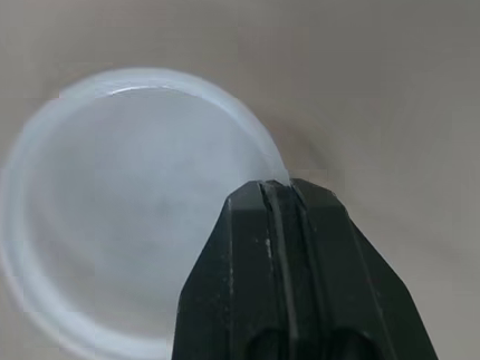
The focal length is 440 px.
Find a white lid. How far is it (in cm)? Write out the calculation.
Location: (120, 174)
Edge pixels: (45, 330), (203, 80)
Span in pixels = √((203 − 45)² + (330 − 80)²) = 296 px
Actual span ≈ 7.2 cm
Depth = focal length × actual span ÷ span in pixels = 440 × 7.2 ÷ 296 = 10.7 cm
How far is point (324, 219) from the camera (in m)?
0.07
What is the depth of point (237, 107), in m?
0.11
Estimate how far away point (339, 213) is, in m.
0.07
